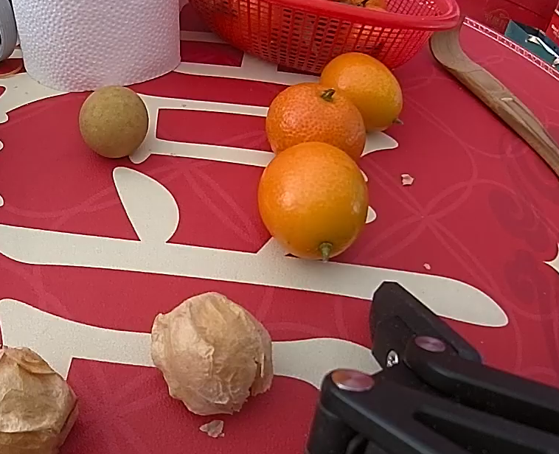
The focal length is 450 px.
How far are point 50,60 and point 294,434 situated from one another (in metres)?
0.179

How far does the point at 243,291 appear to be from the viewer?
0.136 metres

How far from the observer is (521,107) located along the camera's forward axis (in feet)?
0.837

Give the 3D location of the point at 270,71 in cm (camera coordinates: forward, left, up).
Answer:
(22.6, 0.2, 8.0)

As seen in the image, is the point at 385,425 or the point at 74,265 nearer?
the point at 385,425

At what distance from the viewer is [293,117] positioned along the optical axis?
15.6cm

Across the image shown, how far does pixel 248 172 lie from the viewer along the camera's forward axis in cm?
17.1

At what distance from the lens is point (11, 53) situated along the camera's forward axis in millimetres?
187

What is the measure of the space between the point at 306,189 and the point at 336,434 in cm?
7.4

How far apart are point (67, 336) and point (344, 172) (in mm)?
93

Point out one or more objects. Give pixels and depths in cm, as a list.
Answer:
- brown longan (113,122): 14.6 cm

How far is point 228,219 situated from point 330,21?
0.103 metres

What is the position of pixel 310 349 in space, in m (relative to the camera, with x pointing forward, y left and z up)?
(0.128, -0.010, -0.035)

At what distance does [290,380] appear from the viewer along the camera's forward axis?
4.75 inches

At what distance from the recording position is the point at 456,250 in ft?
0.555

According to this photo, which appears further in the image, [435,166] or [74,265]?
[435,166]

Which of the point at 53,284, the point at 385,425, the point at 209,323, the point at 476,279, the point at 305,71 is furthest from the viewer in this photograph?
the point at 305,71

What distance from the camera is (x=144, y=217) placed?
5.76 inches
